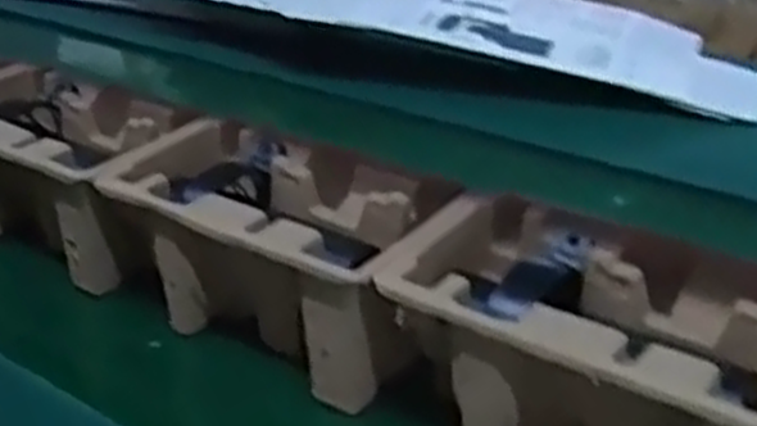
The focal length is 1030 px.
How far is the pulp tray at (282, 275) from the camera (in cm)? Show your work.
Opposite edges: (98, 178), (415, 357)
Actual size ≈ 24.9 cm
Size in pixels = √((415 - 98)² + (357 - 178)²) = 364 px
Depth = focal length · actual size / size in pixels = 1030 · 24.9 / 364 = 70.5 cm
